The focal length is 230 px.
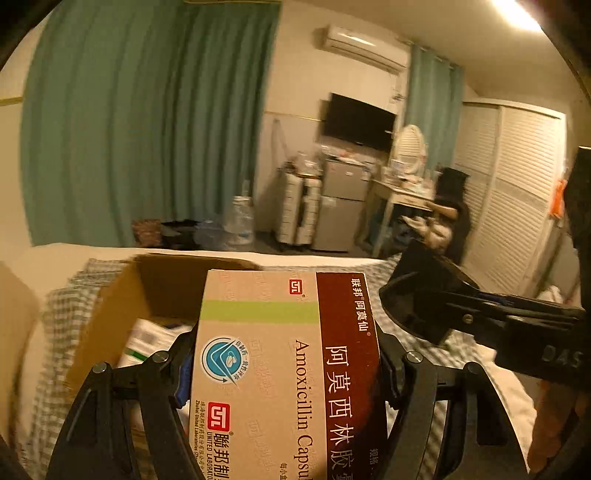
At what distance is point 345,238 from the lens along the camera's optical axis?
6.248 feet

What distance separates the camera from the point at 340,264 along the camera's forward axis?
60.9 cm

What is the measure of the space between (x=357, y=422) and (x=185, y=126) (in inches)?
77.10

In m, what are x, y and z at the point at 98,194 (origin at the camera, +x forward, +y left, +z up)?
(0.777, 0.922, 0.264)

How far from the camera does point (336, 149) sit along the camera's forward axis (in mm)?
1830

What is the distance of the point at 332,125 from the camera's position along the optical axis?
5.594ft

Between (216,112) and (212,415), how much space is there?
1.931m

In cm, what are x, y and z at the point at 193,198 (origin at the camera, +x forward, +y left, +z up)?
(180.1, 83.0, 43.1)

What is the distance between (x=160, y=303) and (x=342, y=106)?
1.959 meters

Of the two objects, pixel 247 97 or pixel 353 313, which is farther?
pixel 247 97

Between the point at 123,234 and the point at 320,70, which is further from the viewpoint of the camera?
the point at 320,70

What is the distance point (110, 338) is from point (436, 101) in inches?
108.91

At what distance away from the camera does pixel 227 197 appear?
1865mm

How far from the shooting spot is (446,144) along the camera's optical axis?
1.807 metres

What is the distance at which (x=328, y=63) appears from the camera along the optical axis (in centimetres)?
145.6

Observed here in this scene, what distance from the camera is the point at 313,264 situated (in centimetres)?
59.2

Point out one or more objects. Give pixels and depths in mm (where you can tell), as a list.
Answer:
- teal curtain [148, 129]
- open cardboard box [122, 292]: 247 mm

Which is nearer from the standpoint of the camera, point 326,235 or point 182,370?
point 182,370
